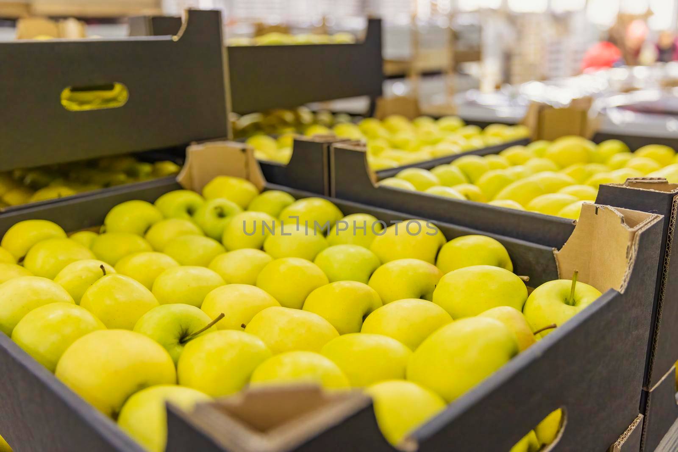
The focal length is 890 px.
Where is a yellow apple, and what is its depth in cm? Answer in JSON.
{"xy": [114, 367], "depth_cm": 64.4}
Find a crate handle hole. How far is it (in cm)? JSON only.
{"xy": [94, 97], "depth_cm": 106.6}
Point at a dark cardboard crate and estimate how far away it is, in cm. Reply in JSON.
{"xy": [293, 69], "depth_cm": 128.9}
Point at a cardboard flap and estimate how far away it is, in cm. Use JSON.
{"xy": [603, 246], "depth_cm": 74.0}
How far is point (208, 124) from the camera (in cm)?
109.1
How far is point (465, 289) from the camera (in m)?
0.743
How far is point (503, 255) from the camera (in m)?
0.808
